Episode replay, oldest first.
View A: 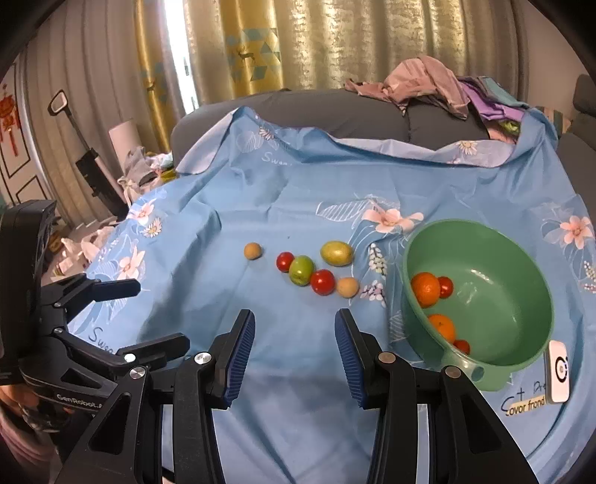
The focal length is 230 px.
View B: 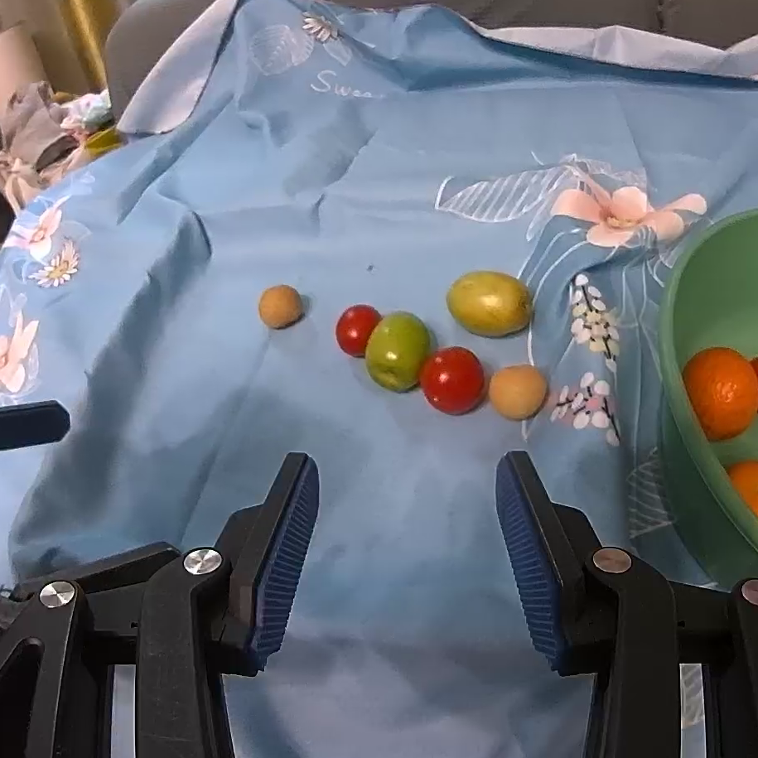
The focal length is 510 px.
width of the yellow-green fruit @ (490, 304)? 0.045 m
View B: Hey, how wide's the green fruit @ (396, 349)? 0.030 m
